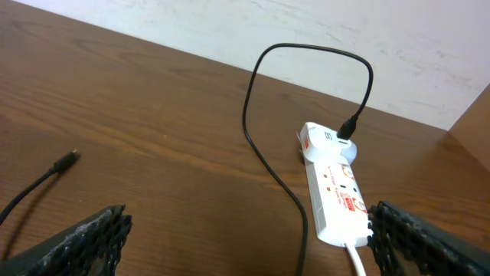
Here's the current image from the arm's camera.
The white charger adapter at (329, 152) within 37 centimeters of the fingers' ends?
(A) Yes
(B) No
(A)
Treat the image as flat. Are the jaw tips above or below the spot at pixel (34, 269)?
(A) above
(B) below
(A)
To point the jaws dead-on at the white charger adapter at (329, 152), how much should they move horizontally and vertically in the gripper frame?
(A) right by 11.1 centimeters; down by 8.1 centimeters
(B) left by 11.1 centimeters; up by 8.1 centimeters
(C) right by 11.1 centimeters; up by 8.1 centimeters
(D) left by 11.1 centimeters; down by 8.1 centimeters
(A)
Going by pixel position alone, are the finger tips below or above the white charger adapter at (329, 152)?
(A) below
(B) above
(A)
